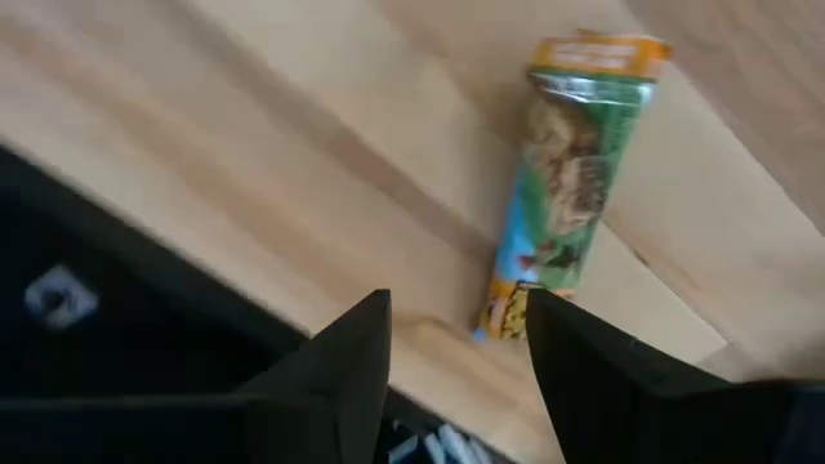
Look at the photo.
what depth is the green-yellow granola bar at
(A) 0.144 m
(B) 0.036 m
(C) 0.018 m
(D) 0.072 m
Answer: (A)
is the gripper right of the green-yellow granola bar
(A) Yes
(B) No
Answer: (B)
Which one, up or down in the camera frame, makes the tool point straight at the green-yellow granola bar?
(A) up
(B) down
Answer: (A)
